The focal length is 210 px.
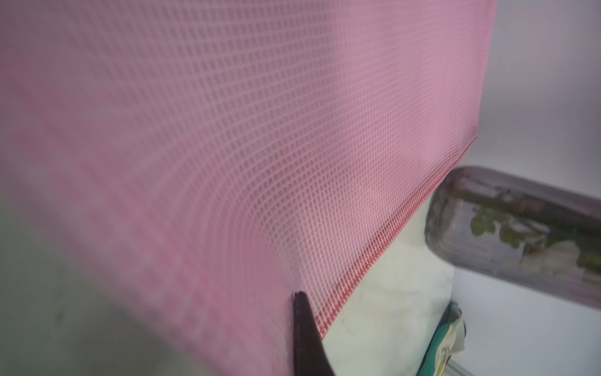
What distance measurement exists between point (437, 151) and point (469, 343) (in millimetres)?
664

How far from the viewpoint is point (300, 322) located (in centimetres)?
7.4

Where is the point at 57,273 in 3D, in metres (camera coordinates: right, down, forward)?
(-0.057, 0.019, 0.050)

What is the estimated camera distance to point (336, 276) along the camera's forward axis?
0.122m

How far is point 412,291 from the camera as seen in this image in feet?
0.828

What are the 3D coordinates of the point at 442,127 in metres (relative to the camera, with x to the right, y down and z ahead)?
(0.130, -0.048, 0.189)

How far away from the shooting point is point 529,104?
0.240 meters

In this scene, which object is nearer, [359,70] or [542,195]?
[359,70]

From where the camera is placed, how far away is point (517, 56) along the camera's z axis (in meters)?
0.228

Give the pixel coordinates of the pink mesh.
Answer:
(260, 146)

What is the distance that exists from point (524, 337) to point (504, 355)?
11.1cm

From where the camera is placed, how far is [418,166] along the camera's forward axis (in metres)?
0.170

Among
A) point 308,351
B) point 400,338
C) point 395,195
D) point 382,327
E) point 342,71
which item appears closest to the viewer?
point 308,351

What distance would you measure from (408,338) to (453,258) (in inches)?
5.86

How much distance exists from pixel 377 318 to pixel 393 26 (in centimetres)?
21.0

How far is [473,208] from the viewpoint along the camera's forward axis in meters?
0.200

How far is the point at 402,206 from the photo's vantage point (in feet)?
0.531

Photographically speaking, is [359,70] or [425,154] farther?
[425,154]
